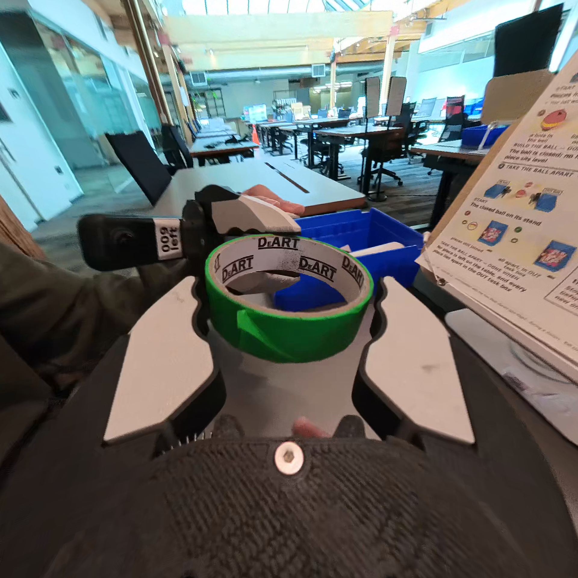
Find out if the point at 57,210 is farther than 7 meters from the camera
no

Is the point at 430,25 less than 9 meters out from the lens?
yes

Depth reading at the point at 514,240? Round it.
0.3 meters

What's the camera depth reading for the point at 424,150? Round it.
1.8 meters

